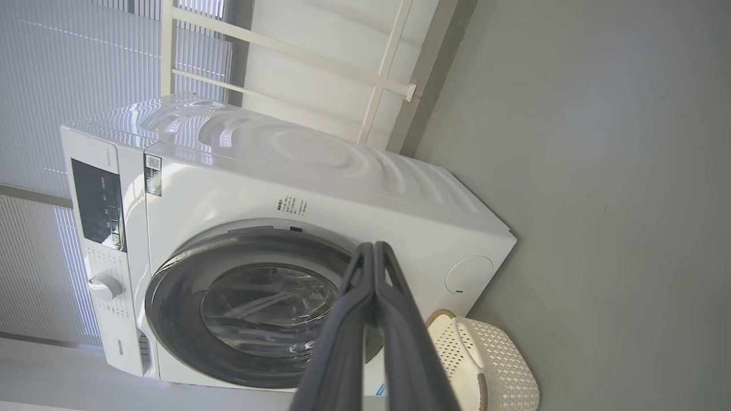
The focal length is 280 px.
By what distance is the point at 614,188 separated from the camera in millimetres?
372

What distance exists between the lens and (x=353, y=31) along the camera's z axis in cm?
98.4
